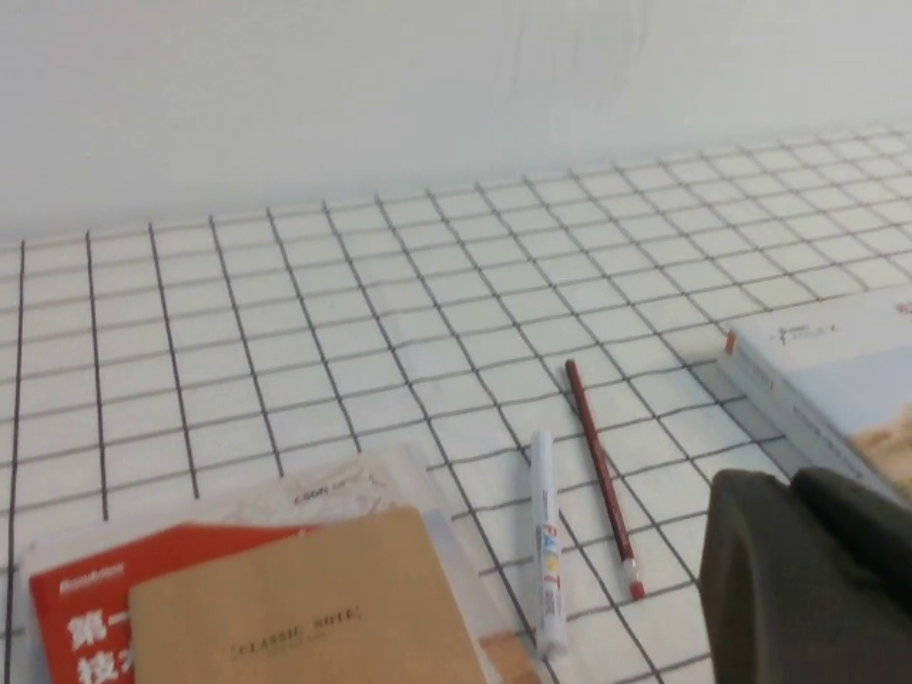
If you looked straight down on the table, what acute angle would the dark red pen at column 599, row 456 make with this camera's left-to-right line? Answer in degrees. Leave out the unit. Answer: 78
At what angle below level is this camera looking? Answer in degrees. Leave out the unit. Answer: 38
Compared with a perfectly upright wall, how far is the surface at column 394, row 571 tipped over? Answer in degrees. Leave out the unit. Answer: 87
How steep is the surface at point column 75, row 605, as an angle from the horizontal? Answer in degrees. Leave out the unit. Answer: 1
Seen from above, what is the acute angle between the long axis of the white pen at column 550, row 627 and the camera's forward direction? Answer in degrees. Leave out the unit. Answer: 0
